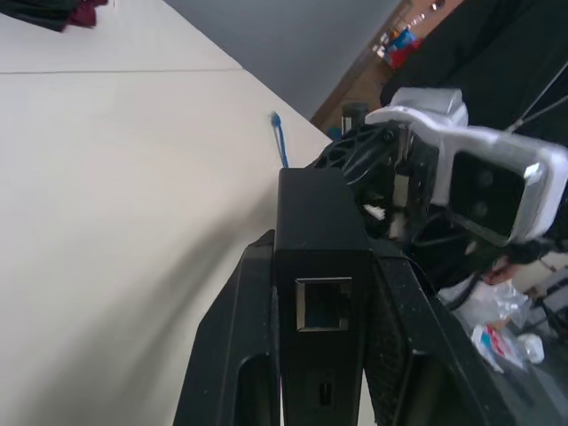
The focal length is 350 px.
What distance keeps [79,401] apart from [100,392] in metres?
0.01

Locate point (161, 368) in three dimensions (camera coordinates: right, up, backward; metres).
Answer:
(-0.072, -0.091, -0.203)

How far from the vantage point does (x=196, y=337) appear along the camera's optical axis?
0.208 feet

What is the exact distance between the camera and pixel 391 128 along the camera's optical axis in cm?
17.2

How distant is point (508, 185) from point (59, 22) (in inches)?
16.88

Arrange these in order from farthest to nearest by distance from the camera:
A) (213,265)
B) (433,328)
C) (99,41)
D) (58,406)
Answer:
(99,41), (213,265), (58,406), (433,328)

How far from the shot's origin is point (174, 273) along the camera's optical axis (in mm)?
254

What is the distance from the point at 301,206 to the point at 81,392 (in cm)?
16.5

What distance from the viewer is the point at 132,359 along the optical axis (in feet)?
0.65

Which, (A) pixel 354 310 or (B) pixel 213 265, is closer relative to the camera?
(A) pixel 354 310

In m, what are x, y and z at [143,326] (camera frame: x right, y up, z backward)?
(-0.087, -0.069, -0.214)

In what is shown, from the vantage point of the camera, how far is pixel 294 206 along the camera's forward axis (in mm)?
88

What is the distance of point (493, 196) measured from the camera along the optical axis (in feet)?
0.50

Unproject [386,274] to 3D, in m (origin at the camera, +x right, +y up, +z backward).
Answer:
(0.021, -0.012, -0.070)

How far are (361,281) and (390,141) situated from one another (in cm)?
11.7

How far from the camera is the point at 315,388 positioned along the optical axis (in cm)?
8.1

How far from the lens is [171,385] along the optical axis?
0.656 feet

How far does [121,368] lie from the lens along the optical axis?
0.19 meters

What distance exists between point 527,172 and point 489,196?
0.02 meters

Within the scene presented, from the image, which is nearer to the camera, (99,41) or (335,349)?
(335,349)

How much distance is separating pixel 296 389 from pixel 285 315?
2.0 centimetres

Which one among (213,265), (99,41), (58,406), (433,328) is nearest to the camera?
(433,328)

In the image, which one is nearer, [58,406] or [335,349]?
[335,349]
